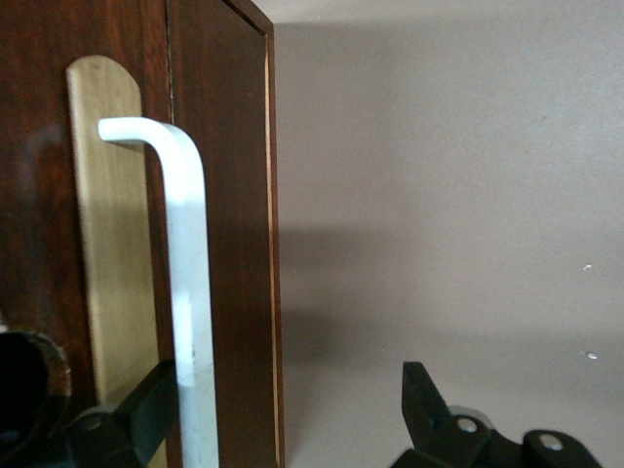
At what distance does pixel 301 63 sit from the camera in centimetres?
25.9

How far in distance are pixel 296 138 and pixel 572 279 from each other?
0.197 metres

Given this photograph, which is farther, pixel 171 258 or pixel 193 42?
pixel 193 42

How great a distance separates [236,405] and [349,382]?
0.291 feet

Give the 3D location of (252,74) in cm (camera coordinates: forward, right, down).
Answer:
(24.0, -4.0, -10.4)

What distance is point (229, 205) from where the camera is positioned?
0.711 ft

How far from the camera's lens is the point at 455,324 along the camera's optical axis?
0.249m

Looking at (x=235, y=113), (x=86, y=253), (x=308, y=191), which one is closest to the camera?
(x=86, y=253)

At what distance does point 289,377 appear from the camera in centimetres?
29.3

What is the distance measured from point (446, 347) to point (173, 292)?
0.635ft

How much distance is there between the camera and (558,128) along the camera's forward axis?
21.7 centimetres

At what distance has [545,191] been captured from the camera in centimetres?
22.3

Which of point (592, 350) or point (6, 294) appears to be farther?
point (592, 350)

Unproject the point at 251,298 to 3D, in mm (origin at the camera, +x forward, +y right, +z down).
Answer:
(244, -41, 39)

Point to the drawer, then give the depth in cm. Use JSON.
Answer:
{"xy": [219, 244], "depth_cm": 20.9}

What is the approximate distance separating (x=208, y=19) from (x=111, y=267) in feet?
0.451

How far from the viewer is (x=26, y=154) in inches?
4.20

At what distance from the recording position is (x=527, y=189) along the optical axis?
0.741 ft
